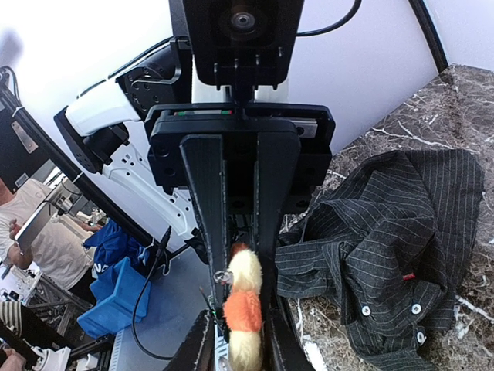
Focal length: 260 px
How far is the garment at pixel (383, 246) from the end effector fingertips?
19 cm.
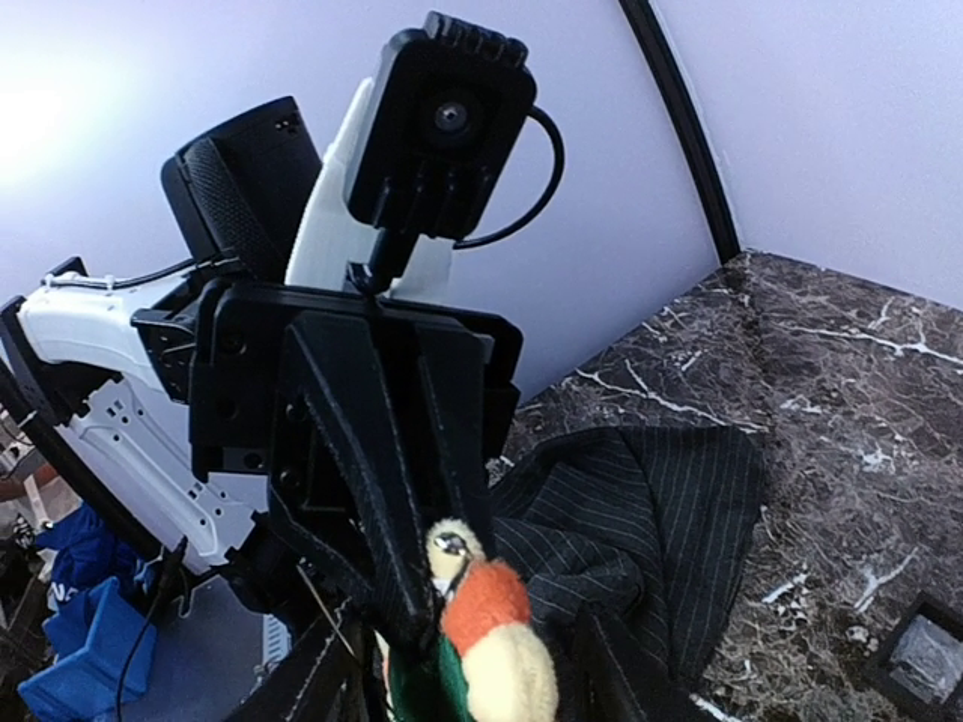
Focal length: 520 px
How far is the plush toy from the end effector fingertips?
3 cm.
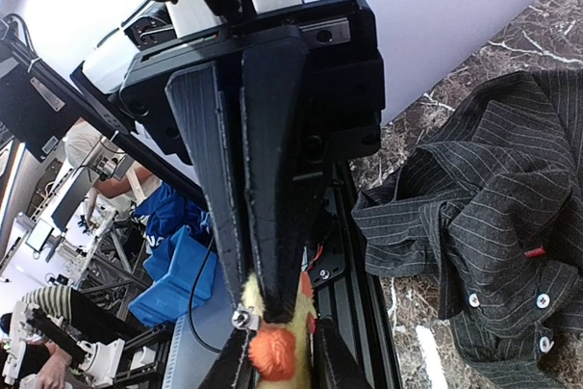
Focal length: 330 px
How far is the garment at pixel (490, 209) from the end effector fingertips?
18 cm.
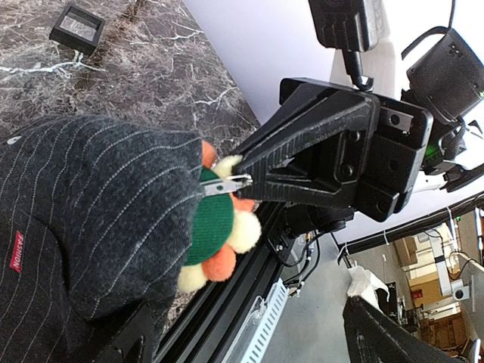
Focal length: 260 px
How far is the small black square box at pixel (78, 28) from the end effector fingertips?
40 cm.
